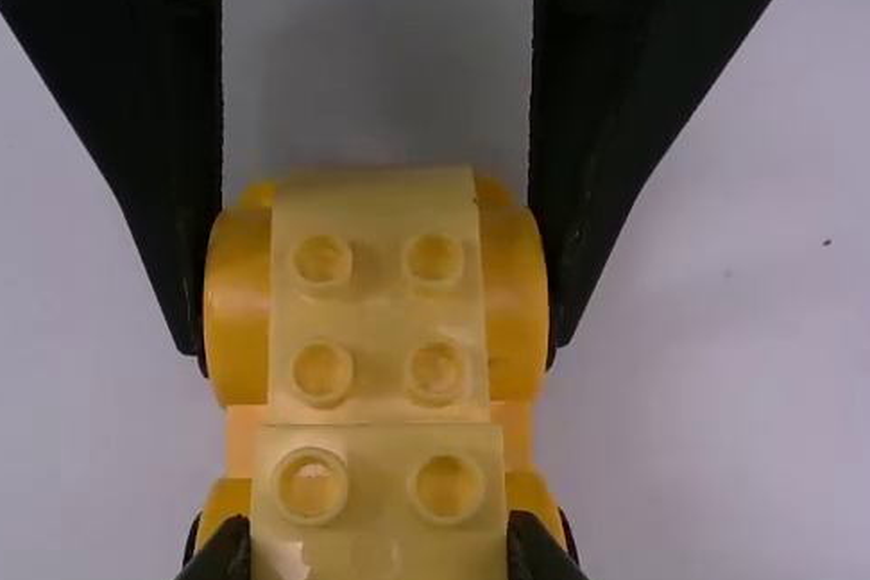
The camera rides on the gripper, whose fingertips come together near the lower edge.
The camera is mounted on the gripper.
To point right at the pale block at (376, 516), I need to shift 1 mm left and 12 mm up.
